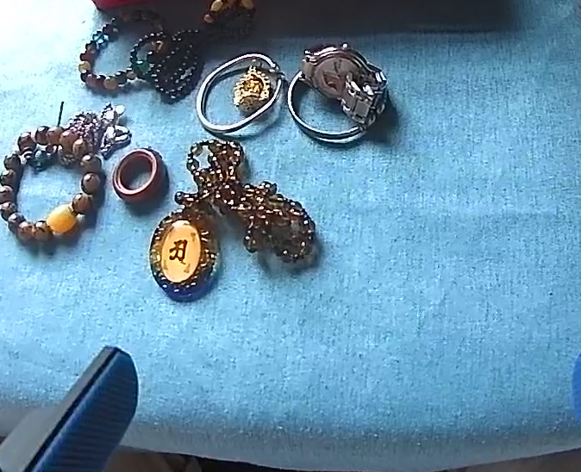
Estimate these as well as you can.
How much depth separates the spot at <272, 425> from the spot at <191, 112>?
61 millimetres
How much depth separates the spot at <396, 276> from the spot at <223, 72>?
57 millimetres
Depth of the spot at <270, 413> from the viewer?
212 millimetres
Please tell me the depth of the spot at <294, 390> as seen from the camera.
213 millimetres
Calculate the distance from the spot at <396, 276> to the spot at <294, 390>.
65 millimetres
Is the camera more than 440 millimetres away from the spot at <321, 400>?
nope
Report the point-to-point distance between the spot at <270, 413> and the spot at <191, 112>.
157 millimetres
